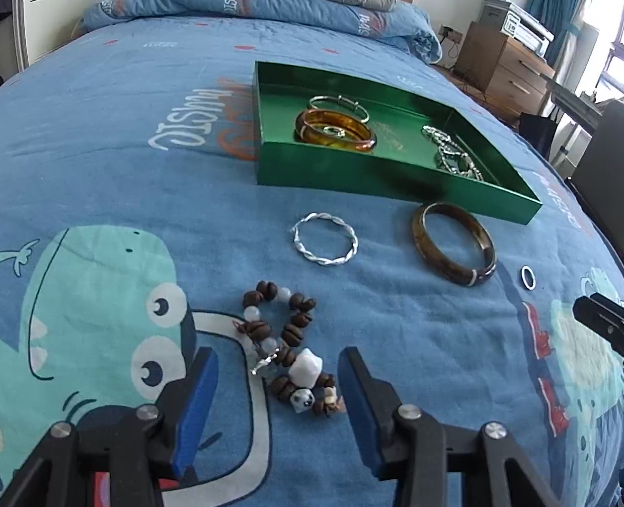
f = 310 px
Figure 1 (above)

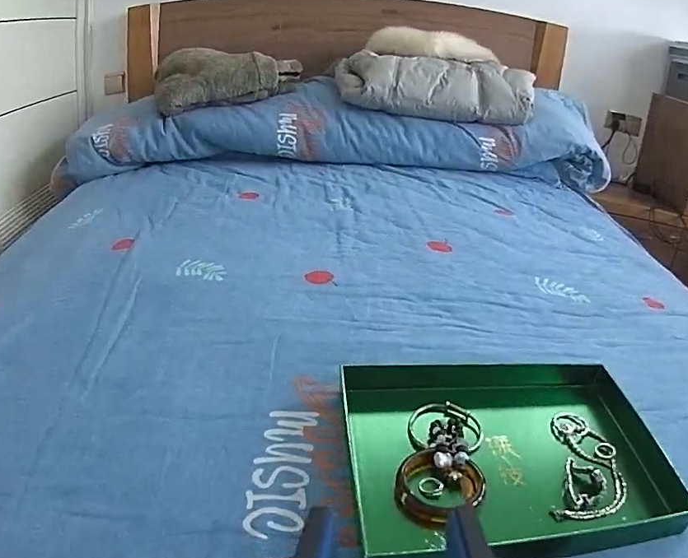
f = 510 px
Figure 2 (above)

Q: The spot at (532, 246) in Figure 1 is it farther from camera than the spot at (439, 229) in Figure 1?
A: Yes
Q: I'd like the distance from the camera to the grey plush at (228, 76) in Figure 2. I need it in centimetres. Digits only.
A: 130
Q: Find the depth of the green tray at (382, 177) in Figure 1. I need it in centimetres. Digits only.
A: 22
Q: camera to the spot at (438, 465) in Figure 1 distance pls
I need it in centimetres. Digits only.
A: 5
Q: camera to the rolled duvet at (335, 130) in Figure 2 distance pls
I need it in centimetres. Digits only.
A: 132
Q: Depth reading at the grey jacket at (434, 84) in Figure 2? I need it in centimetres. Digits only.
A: 130
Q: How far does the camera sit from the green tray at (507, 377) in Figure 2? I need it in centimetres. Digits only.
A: 51
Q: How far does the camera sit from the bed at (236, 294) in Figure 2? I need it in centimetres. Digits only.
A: 68
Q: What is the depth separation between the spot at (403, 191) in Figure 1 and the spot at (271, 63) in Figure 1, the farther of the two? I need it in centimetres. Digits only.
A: 9
